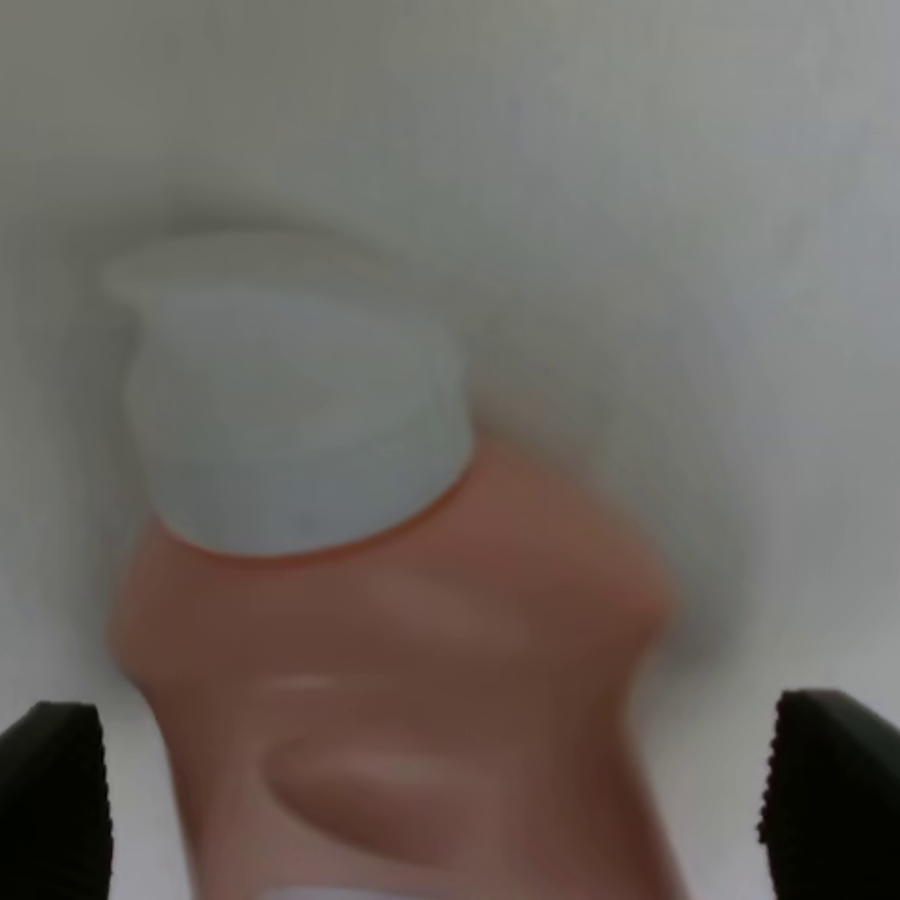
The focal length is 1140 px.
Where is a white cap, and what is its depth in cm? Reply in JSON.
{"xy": [302, 420], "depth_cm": 10.3}
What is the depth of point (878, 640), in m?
0.12
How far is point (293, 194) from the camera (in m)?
0.10
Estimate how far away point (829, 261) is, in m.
0.10
